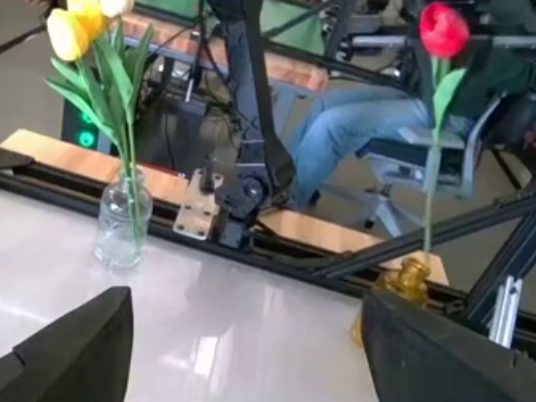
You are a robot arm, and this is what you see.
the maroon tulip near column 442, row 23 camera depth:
438 mm
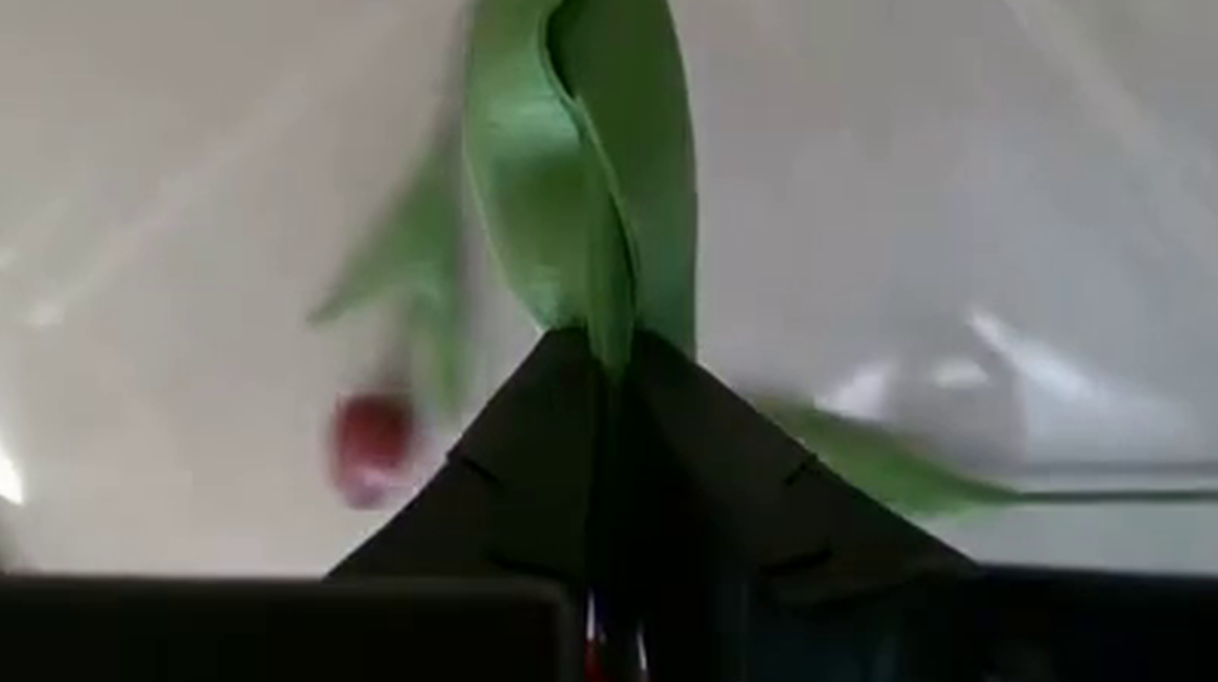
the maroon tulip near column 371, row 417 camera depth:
404 mm
